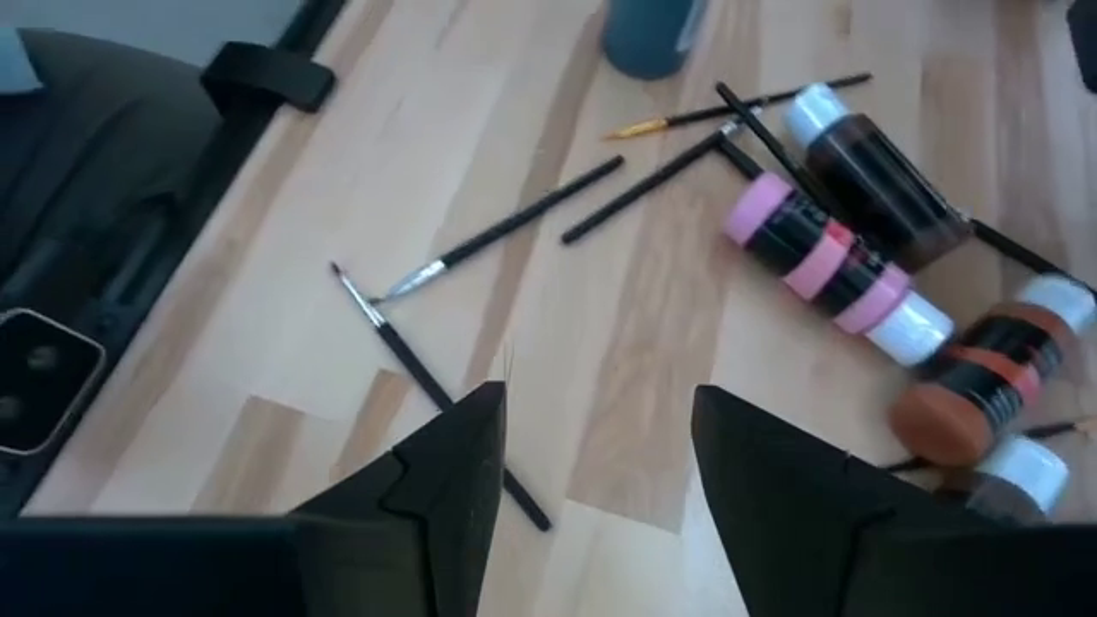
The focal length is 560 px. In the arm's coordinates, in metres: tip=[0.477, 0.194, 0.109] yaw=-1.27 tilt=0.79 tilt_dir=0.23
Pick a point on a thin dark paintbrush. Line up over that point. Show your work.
Thin dark paintbrush: pixel (432, 388)
Going straight down, the gripper lands at: (551, 484)
Offset right in the picture ≈ -0.049 m
Offset up in the picture ≈ 0.036 m
Picture right, in the arm's axes = (cos(yaw), sin(yaw)) = (cos(-1.27), sin(-1.27)) = (0.296, -0.955)
Picture up, in the arm's axes = (-sin(yaw), cos(yaw)) = (0.955, 0.296)
Move = offset right · picture right + offset up · picture up = -0.049 · (0.296, -0.955) + 0.036 · (0.955, 0.296) = (0.020, 0.057) m
Target = tip + move = (0.477, 0.194) + (0.020, 0.057) = (0.497, 0.251) m
Distance to move = √(0.020² + 0.057²) = 0.060 m
Lined up before moving (within 0.02 m)? 0.060 ≥ 0.02, so no
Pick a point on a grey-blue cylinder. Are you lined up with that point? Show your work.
Grey-blue cylinder: pixel (653, 26)
Going straight down, the gripper lands at: (551, 484)
Offset right in the picture ≈ 0.047 m
Offset up in the picture ≈ 0.211 m
Picture right, in the arm's axes = (cos(yaw), sin(yaw)) = (cos(-1.27), sin(-1.27)) = (0.296, -0.955)
Picture up, in the arm's axes = (-sin(yaw), cos(yaw)) = (0.955, 0.296)
Move = offset right · picture right + offset up · picture up = 0.047 · (0.296, -0.955) + 0.211 · (0.955, 0.296) = (0.215, 0.018) m
Target = tip + move = (0.477, 0.194) + (0.215, 0.018) = (0.692, 0.212) m
Distance to move = √(0.215² + 0.018²) = 0.216 m
Lined up (within 0.02 m)? 0.216 ≥ 0.02, so no
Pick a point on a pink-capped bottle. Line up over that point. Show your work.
Pink-capped bottle: pixel (840, 275)
Going straight down, the gripper lands at: (551, 484)
Offset right in the picture ≈ 0.118 m
Offset up in the picture ≈ 0.082 m
Picture right, in the arm's axes = (cos(yaw), sin(yaw)) = (cos(-1.27), sin(-1.27)) = (0.296, -0.955)
Picture up, in the arm's axes = (-sin(yaw), cos(yaw)) = (0.955, 0.296)
Move = offset right · picture right + offset up · picture up = 0.118 · (0.296, -0.955) + 0.082 · (0.955, 0.296) = (0.113, -0.088) m
Target = tip + move = (0.477, 0.194) + (0.113, -0.088) = (0.590, 0.106) m
Distance to move = √(0.113² + (-0.088)²) = 0.143 m
Lined up before moving (within 0.02 m)? 0.143 ≥ 0.02, so no
